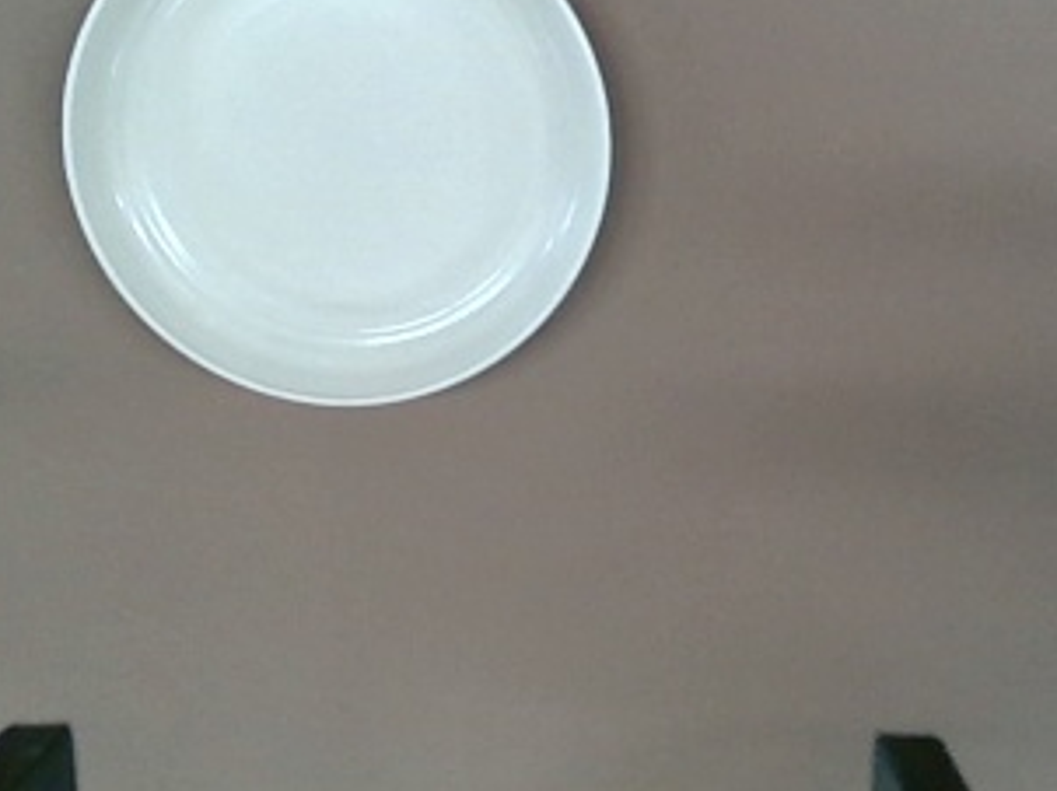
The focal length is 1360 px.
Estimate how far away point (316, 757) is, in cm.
59.6
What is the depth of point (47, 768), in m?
0.139
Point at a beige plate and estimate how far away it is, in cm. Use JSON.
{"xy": [337, 138], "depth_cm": 51.3}
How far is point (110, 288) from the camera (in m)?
0.535
